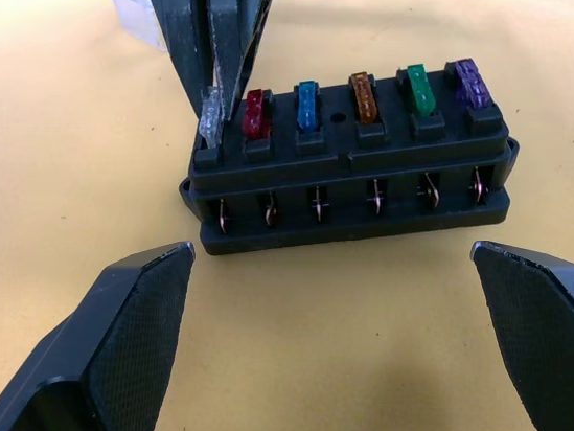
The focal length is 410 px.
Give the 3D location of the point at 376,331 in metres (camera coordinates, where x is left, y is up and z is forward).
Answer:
(-0.025, -0.032, 0.113)

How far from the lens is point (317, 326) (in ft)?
0.380

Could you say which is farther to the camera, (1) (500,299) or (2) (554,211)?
(2) (554,211)

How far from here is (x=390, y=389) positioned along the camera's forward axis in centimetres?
10.4

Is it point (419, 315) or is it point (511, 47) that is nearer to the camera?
point (419, 315)

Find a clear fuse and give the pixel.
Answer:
(211, 116)

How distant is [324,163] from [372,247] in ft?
0.109

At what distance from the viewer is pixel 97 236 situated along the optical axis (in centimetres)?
14.0

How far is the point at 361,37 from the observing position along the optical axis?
0.657 feet

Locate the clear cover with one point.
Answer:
[133,3]

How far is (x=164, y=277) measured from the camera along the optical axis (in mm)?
84

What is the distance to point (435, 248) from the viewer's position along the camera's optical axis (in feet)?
0.424

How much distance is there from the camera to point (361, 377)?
4.18 inches

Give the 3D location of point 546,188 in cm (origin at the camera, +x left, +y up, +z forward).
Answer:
(-8.9, 0.9, 13.9)

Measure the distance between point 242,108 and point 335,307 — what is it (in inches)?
2.67

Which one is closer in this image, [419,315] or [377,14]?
[419,315]

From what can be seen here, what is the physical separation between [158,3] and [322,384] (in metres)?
0.115

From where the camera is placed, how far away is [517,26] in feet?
0.648

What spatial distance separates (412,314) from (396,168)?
0.042 m
